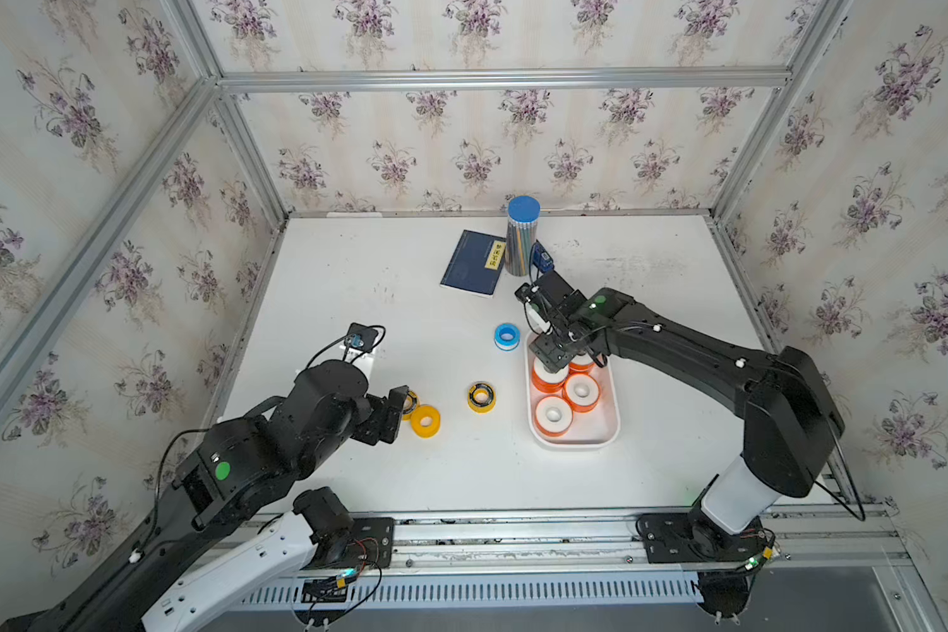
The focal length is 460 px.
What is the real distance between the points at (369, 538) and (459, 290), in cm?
51.4
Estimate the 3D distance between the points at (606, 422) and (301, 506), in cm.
53.6
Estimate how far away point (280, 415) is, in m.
0.471
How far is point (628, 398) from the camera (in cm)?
87.7
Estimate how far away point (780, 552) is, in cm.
71.9
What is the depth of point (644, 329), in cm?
56.4
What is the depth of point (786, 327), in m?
1.034
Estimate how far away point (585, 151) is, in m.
1.146
